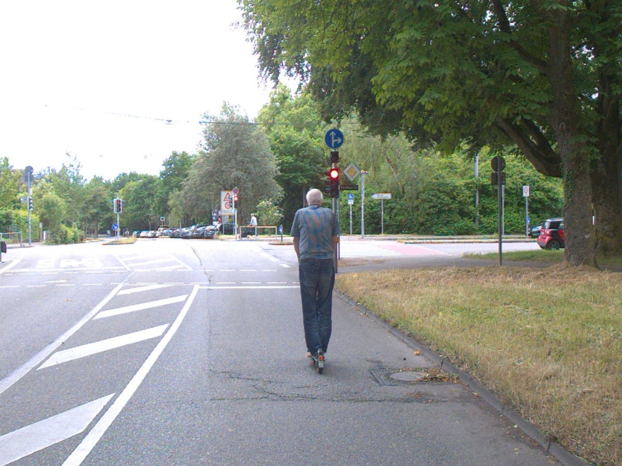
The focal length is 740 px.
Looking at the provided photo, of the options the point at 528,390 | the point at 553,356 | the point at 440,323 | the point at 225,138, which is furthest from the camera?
the point at 225,138

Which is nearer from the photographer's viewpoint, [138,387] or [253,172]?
[138,387]

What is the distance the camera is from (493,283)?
43.4 ft

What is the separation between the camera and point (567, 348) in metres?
7.24

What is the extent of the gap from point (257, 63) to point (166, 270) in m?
7.32

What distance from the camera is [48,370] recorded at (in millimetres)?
7903

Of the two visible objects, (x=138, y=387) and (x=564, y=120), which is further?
(x=564, y=120)

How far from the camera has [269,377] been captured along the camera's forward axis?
7487mm

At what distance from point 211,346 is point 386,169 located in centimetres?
5945

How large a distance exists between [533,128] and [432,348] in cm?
1789

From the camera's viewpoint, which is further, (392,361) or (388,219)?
(388,219)

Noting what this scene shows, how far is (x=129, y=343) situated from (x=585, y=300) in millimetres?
6432

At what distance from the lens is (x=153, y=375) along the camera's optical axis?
302 inches

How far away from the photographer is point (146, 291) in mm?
17319

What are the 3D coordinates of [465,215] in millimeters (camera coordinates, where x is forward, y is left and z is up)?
(54837, -11362, 1267)

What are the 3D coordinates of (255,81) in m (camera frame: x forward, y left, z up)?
(26.85, 2.02, 5.24)

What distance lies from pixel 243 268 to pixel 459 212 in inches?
1293

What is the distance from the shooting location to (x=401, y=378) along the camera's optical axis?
774 centimetres

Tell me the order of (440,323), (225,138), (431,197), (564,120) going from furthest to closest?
(225,138), (431,197), (564,120), (440,323)

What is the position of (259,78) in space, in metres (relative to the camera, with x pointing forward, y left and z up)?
(26.12, 1.82, 5.19)

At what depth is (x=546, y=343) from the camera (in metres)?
7.79

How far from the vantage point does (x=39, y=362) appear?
8.30m

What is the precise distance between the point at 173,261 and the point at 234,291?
1208 cm
